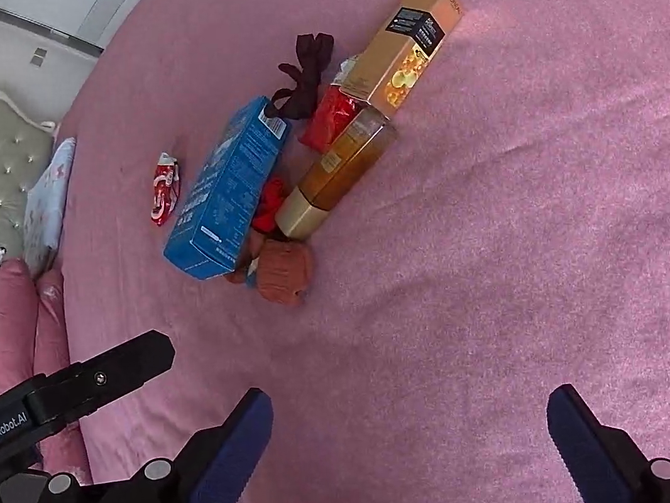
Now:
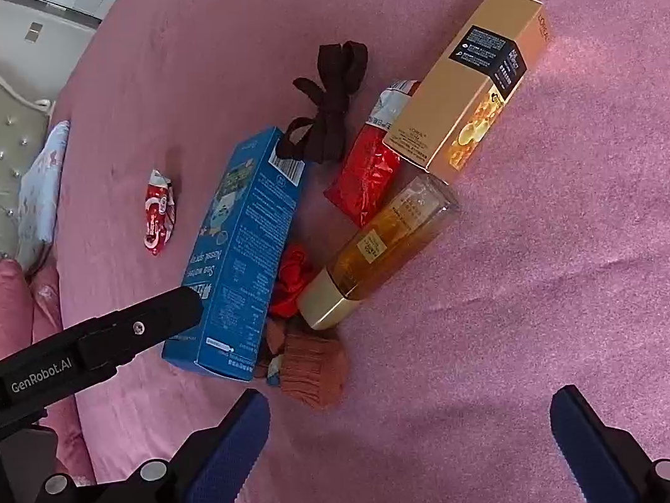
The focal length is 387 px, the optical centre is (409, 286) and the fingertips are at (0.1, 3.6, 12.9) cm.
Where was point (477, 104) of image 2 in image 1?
[404, 57]
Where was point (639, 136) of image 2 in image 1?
[527, 62]
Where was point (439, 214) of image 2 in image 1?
[380, 133]
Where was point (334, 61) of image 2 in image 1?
[307, 44]
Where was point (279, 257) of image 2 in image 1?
[263, 184]
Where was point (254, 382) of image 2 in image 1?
[237, 288]
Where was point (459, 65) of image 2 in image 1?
[391, 33]
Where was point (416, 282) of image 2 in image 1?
[366, 190]
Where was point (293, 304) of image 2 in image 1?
[271, 219]
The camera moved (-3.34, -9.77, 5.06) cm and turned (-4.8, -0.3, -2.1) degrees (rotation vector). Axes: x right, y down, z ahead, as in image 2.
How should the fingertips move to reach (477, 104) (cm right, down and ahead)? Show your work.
Match in image 1: (404, 57)
Lens distortion: too large to triangulate
Depth ~ 19.4 cm
Right of the camera ~ 3.7 cm
Down from the camera ~ -10.0 cm
From the fingertips = (right, down, depth) - fingertips = (3.7, -10.0, 19.4) - (0.1, 3.6, 12.9) = (3.6, -13.6, 6.5) cm
Between the fingers? no
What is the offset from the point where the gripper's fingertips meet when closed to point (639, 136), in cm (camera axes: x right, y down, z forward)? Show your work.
Match in image 1: (527, 62)
Lens distortion: too large to triangulate
Depth ~ 17.6 cm
Right of the camera ~ 12.8 cm
Down from the camera ~ -8.3 cm
From the fingertips = (right, down, depth) - fingertips = (12.8, -8.3, 17.6) - (0.1, 3.6, 12.9) = (12.7, -11.9, 4.7) cm
Between the fingers? no
